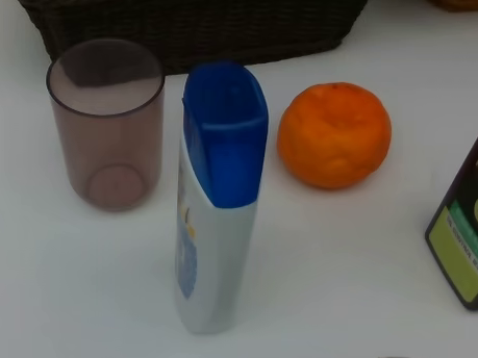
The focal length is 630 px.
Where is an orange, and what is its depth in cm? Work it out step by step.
Position in the image: (333, 134)
Endpoints: (278, 136), (391, 136)
Size in the image = 391 − 278 = 113 px
Actual size ≈ 7.2 cm
Distance = focal length × actual size ÷ size in the image = 630 × 7.2 ÷ 113 = 40.1 cm
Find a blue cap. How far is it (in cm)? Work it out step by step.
Position in the image: (225, 102)
Endpoints: (224, 62), (229, 207)
Size in the image = √((229 − 224)² + (207 − 62)²) = 145 px
Actual size ≈ 6.3 cm
Distance = focal length × actual size ÷ size in the image = 630 × 6.3 ÷ 145 = 27.4 cm
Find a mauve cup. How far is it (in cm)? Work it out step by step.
Position in the image: (104, 84)
Endpoints: (105, 40), (105, 209)
Size in the image = 209 − 40 = 169 px
Actual size ≈ 11.1 cm
Distance = focal length × actual size ÷ size in the image = 630 × 11.1 ÷ 169 = 41.4 cm
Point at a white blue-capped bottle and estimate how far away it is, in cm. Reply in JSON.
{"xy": [225, 124], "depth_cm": 25.4}
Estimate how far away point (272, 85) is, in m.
0.51
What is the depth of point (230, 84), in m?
0.27
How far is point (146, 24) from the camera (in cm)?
46.3
